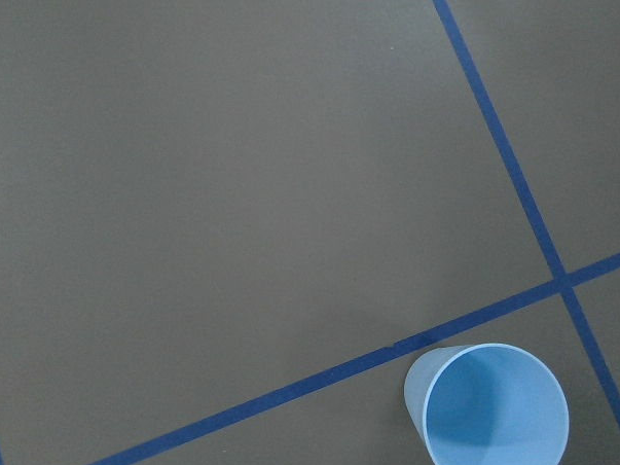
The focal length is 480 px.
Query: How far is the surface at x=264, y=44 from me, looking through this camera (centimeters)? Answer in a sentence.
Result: From the lens, the surface at x=264, y=44 is about 36.1 cm away.
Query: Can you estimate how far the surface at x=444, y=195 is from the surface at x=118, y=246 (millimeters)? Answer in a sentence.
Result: As the crow flies, the surface at x=118, y=246 to the surface at x=444, y=195 is 237 mm.
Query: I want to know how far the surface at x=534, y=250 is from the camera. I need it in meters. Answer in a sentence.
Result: The surface at x=534, y=250 appears at a camera distance of 0.350 m.
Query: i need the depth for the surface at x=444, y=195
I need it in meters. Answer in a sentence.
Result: The surface at x=444, y=195 lies at roughly 0.352 m from the camera.
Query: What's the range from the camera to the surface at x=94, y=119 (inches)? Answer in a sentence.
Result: The camera is separated from the surface at x=94, y=119 by 13.7 in.
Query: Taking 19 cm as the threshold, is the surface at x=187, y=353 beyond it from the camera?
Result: Yes.
